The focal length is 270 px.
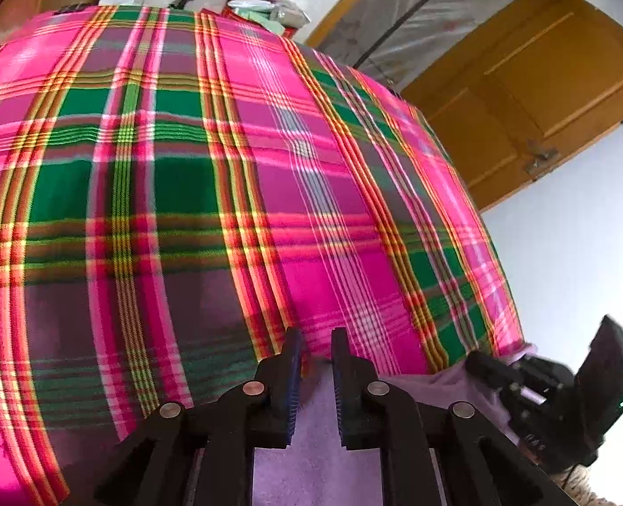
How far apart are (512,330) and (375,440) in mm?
409

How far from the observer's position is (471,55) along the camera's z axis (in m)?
1.09

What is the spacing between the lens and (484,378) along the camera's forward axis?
0.17 metres

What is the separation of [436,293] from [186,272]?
0.694 feet

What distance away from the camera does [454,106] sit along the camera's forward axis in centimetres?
121.3

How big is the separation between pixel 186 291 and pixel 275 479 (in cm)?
9.6

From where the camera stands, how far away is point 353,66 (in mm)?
1394

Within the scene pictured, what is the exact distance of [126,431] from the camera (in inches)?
2.99

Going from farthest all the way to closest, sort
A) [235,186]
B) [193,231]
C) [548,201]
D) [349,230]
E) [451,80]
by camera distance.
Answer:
[451,80], [548,201], [349,230], [235,186], [193,231]

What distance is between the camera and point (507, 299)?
36.5cm

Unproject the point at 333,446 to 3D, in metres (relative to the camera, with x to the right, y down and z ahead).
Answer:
(0.010, 0.096, 0.112)

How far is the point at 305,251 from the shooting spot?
0.17 m

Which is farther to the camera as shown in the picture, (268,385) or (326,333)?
(326,333)

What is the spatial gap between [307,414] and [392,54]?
184.9 centimetres

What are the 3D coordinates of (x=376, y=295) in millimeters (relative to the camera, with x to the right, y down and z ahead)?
(46, 30, 188)

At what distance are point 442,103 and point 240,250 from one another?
1638 millimetres

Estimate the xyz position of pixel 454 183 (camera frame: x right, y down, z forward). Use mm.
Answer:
(245, -121, 416)

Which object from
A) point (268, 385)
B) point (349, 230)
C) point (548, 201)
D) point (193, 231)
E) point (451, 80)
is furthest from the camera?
point (451, 80)

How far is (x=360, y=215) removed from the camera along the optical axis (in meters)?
0.22

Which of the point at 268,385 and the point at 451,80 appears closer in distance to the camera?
the point at 268,385

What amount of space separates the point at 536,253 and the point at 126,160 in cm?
146.0

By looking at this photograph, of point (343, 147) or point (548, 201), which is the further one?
point (548, 201)

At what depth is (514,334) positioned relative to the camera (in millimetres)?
333
